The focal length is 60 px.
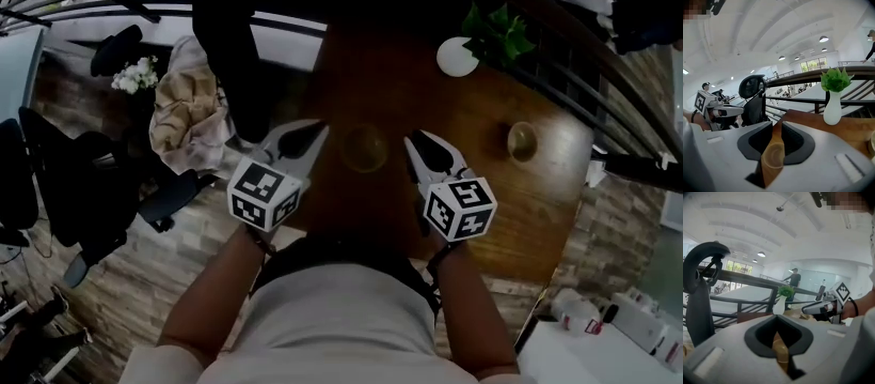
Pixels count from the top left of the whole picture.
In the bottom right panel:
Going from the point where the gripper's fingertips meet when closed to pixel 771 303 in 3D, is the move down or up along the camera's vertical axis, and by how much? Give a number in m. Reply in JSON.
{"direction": "down", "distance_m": 0.125}

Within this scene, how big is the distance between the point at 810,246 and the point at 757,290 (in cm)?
286.2

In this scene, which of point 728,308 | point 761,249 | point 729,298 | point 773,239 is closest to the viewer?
point 729,298

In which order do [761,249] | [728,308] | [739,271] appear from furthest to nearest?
[739,271]
[761,249]
[728,308]

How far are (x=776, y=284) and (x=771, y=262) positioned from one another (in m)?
4.83

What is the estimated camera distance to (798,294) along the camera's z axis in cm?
450.6

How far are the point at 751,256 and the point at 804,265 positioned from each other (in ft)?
18.76

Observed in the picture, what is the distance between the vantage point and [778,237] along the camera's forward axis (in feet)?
10.04

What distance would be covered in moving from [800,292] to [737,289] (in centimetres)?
197.2

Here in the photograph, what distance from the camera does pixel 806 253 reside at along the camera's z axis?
6.822 feet

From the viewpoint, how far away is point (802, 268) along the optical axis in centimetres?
450.3

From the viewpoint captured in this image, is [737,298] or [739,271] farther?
[739,271]

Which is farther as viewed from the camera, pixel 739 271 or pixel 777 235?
pixel 739 271

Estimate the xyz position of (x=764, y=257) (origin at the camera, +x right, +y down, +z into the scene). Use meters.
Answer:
(-1.794, -3.739, 6.324)

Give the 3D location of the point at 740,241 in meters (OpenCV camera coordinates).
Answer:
(-3.208, -3.981, 3.278)

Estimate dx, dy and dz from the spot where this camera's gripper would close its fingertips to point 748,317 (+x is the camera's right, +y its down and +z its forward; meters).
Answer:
(-0.229, 0.175, 0.256)

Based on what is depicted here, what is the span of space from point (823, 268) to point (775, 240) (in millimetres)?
3910

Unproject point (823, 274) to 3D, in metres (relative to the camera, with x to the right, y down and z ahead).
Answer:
(2.940, -0.882, 3.183)

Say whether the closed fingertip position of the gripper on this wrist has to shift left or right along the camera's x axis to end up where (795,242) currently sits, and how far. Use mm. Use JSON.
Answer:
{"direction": "right", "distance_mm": 982}

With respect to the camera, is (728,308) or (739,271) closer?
(728,308)

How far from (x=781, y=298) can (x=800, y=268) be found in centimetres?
464.7

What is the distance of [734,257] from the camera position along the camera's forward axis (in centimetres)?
466.3

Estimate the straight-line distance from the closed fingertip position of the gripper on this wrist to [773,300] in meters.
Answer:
0.52

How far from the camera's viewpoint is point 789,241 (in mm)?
3109

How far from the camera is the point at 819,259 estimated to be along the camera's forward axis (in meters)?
1.73

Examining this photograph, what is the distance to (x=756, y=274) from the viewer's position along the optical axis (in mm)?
6579

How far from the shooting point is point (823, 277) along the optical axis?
10.327 ft
